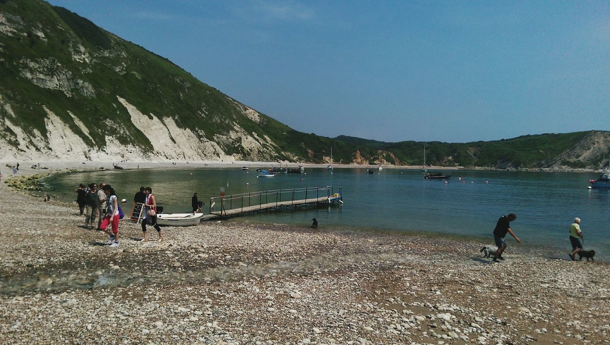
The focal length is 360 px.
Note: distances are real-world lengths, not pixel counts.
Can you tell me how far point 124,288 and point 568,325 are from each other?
13.5 m

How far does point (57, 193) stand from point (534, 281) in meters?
47.6

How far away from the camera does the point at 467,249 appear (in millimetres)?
21578

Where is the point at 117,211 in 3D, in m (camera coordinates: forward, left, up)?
(15.33, 8.06, -1.69)

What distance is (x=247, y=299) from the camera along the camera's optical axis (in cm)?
1087

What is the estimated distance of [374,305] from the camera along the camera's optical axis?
1127 centimetres

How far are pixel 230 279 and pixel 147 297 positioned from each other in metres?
3.06

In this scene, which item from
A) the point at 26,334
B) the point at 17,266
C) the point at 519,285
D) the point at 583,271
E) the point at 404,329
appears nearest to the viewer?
the point at 26,334

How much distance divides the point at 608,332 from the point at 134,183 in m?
64.1

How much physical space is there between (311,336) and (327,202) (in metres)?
37.2

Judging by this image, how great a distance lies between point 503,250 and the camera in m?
18.1

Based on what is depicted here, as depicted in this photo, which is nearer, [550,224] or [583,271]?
[583,271]

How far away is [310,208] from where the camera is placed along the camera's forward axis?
4322 centimetres

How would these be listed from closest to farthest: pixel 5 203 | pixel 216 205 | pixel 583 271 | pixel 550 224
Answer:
pixel 583 271 < pixel 5 203 < pixel 550 224 < pixel 216 205

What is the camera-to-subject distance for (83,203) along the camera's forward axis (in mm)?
24625

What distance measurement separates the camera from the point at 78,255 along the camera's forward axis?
13.8 metres

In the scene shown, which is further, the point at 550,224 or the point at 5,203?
the point at 550,224

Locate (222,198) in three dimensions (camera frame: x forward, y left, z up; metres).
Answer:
(31.70, 7.35, -2.31)

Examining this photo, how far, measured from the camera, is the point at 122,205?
37.0 m

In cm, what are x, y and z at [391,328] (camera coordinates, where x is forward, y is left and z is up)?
(958, -234, -418)

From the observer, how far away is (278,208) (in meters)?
40.1

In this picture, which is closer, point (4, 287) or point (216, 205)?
point (4, 287)

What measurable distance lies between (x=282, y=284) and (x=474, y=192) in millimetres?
71240
